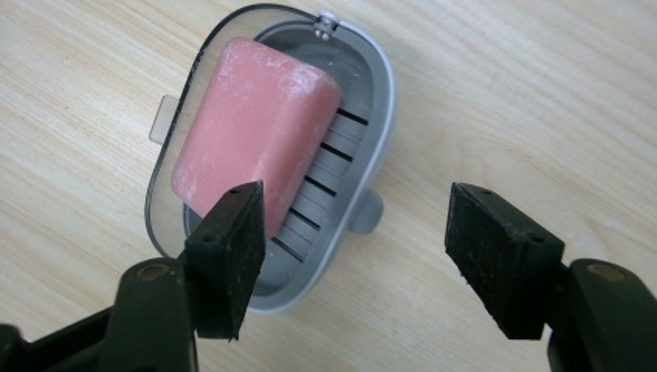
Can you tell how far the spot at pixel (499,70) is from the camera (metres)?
The spot at pixel (499,70) sits about 0.177 m away.
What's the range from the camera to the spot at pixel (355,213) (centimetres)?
That's 13.9 cm.
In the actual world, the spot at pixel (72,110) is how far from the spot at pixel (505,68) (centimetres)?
Around 24.6 cm.
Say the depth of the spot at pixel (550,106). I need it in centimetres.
I'd say 17.8 cm.
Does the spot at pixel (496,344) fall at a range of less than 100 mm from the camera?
no
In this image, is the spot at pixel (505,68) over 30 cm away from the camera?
no
